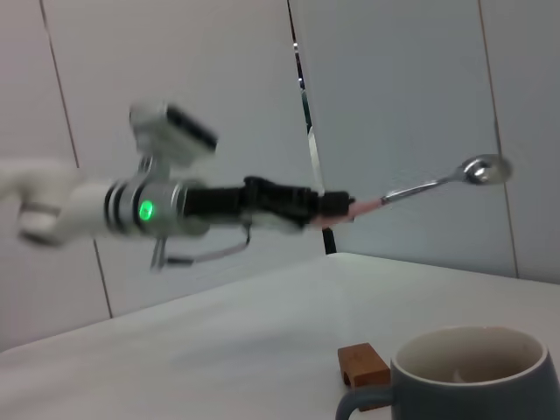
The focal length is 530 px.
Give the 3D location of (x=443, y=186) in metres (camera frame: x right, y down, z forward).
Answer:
(0.229, -0.036, 0.774)

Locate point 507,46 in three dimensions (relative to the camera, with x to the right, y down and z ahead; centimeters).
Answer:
(26.3, -19.6, 63.8)

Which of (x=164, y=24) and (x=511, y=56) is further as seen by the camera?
(x=164, y=24)

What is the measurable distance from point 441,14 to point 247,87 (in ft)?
1.198

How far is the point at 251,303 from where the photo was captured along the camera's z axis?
77.6cm

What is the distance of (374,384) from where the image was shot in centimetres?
41.0

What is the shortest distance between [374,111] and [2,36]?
56.7 centimetres

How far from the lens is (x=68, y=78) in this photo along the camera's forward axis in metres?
0.801

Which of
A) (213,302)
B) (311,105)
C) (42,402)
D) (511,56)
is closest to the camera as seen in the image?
(42,402)

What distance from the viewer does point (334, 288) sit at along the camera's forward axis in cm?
78.3

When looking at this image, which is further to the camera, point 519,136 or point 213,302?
point 213,302

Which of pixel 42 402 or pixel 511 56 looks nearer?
pixel 42 402

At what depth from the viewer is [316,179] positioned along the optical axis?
103.6cm

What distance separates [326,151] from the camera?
1015 mm

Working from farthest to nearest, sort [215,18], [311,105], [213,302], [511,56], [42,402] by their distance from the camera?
[311,105], [215,18], [213,302], [511,56], [42,402]

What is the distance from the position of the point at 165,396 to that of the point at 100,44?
56.5 cm

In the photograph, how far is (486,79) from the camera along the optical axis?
26.50 inches

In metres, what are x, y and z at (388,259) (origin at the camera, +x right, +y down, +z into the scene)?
(0.177, 0.084, 0.917)

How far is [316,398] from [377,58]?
0.571 m

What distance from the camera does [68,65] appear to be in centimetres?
80.1

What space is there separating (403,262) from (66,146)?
1.828ft

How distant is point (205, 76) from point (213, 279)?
0.349m

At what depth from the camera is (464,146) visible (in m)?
0.726
